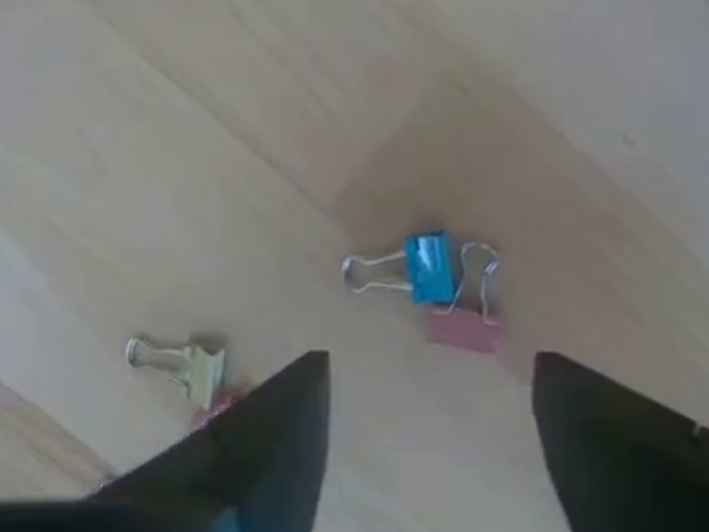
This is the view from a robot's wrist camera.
Give an estimate of the distance between the spot at pixel (x=347, y=489) and the spot at pixel (x=379, y=357).
A. 1 cm
B. 4 cm
C. 2 cm
Answer:
B
How far does the camera sit from the spot at pixel (x=341, y=112)?
A. 12 cm
B. 8 cm
Answer:
A
If I drew a straight line from the spot at pixel (x=341, y=112) to the spot at pixel (x=679, y=145), how long would it be?
A. 2 cm
B. 4 cm
C. 12 cm
D. 7 cm
Answer:
D
How far is the spot at pixel (x=275, y=64) away from the spot at pixel (x=497, y=531)?
A. 12 cm
B. 6 cm
C. 54 cm
D. 26 cm
Answer:
A
